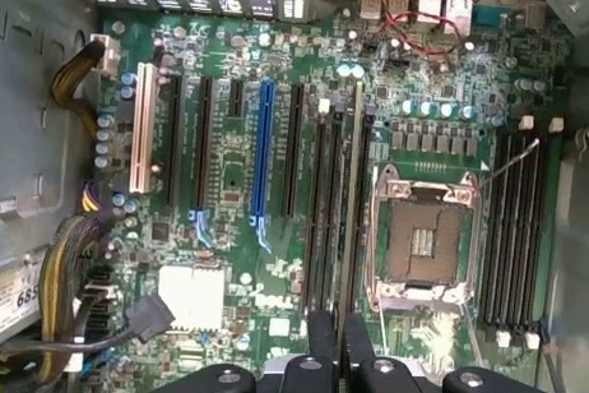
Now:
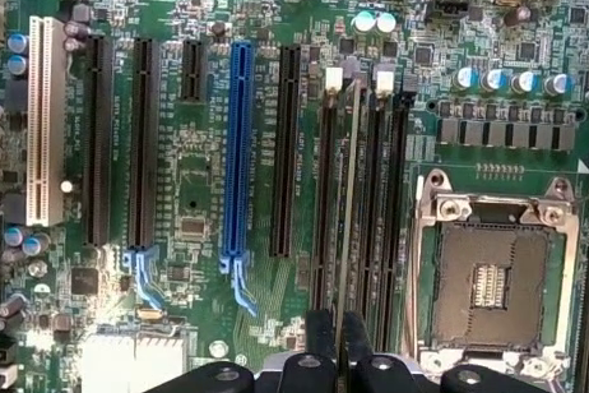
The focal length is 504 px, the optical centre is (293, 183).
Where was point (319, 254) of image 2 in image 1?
[312, 217]
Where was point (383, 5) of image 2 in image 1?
[356, 60]
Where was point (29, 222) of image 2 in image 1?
[131, 190]
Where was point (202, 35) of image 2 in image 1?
[242, 75]
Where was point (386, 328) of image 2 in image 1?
[354, 268]
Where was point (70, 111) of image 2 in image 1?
[156, 121]
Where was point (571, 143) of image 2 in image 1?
[475, 150]
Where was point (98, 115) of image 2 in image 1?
[176, 124]
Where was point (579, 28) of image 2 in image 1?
[482, 77]
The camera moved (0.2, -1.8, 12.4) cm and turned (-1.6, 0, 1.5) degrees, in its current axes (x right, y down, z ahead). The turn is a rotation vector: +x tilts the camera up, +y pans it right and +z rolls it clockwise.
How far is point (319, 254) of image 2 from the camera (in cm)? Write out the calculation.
Same point in image 1: (312, 217)
Lens distortion: small
Corrected for the turn = (312, 217) rotated by (1.6, 0, -1.5) degrees = (313, 202)
Parallax in y = 202 - 254 = -52 px
Pixels from centre = 202 - 183 = 19 px
Depth = (focal length · move down - pixels from centre · move ahead) / parallax = (504 · (-1.8) - 19 · 12.4) / (-52) = (-907.2 - 235.6) / (-52) = -1142.8 / (-52) = 22.0 cm
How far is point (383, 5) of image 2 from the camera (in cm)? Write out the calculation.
Same point in image 1: (356, 60)
Lens distortion: small
Corrected for the turn = (356, 60) rotated by (1.6, 0, -1.5) degrees = (353, 43)
Parallax in y = 43 - 5 = 38 px
Pixels from centre = 43 - 183 = -140 px
Depth = (focal length · move down - pixels from centre · move ahead) / parallax = (504 · (-1.8) - (-140) · 12.4) / 38 = (-907.2 - (-1736)) / 38 = 828.8 / 38 = 21.8 cm
